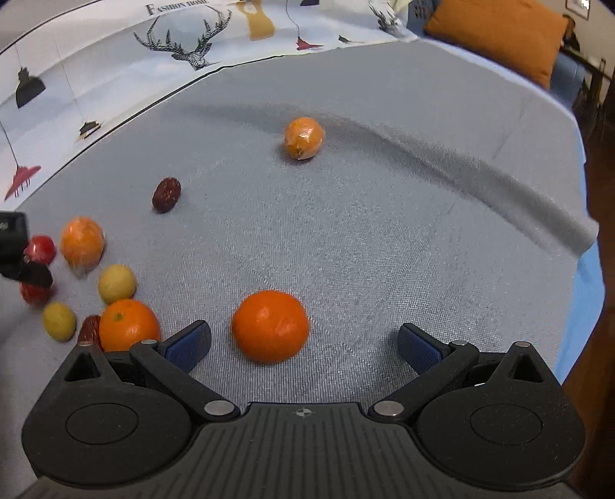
ok so the orange fruit near x=270, y=326 and the deer-print sheet near x=99, y=63, which one is further away from the camera in this shot
Answer in JSON.
Answer: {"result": "deer-print sheet"}
Could a parallel gripper set to 60 mm close around the orange fruit near x=270, y=326? Answer in JSON.
Answer: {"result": true}
Find the depth of the grey cover near x=436, y=210. Measure in millimetres. Roughly is fine. Answer in JSON.
Answer: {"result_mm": 202}
how far is it the deer-print sheet near x=99, y=63 to the grey cover near x=436, y=210
Measure in millimetres. Roughly is fine. Answer in JSON.
Answer: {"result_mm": 519}
